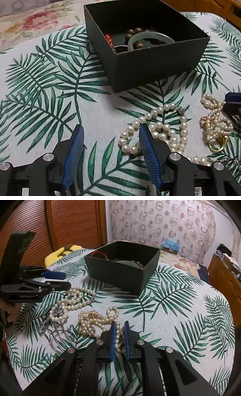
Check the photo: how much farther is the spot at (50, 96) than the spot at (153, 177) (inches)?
Roughly 3.4 inches

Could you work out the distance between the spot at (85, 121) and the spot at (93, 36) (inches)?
Roughly 4.2 inches

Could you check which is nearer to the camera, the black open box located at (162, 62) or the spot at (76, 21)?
The black open box located at (162, 62)

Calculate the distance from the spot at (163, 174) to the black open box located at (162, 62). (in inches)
Roughly 4.6 inches

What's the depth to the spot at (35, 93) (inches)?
Roughly 6.5 inches

